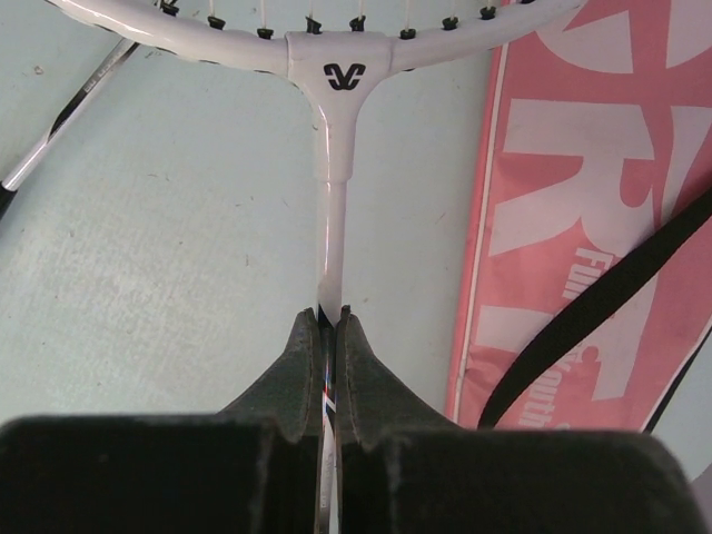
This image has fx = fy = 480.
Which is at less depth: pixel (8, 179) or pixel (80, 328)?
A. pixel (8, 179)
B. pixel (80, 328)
A
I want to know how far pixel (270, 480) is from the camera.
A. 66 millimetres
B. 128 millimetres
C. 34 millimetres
C
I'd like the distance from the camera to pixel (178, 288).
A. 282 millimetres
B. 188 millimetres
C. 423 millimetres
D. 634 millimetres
A
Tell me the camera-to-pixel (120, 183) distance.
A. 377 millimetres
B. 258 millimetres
B
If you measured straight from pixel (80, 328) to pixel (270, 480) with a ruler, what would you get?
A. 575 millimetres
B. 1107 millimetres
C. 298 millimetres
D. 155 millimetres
C
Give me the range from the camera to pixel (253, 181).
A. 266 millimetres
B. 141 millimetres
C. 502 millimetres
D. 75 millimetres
A
